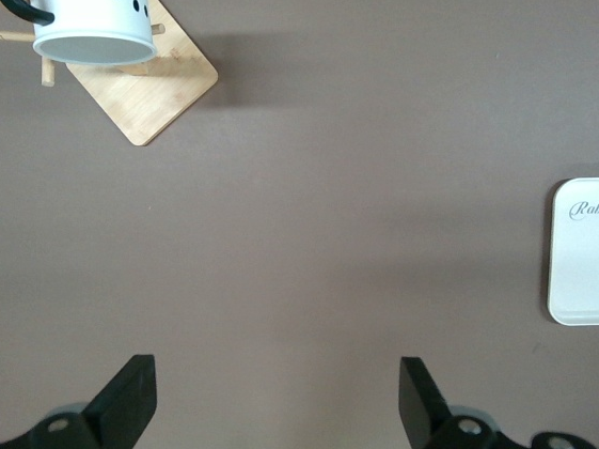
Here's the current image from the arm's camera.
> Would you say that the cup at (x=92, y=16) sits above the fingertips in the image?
yes
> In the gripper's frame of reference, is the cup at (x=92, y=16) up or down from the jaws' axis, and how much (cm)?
20.3 cm up
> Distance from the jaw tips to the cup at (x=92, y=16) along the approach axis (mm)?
about 162 mm
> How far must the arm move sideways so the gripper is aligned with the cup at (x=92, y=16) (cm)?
14.8 cm to the left
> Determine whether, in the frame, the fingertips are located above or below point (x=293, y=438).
above
